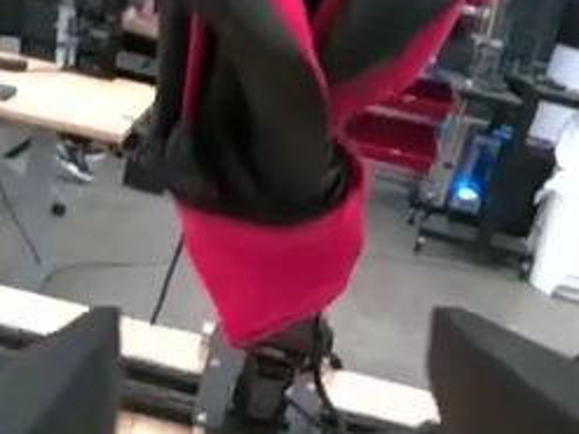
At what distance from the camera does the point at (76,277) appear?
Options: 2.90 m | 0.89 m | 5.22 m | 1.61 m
2.90 m
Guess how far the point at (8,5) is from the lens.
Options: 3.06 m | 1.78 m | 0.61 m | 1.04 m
3.06 m
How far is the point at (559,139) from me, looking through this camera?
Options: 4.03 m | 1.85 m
4.03 m
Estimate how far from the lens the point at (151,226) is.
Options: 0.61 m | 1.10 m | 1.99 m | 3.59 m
3.59 m
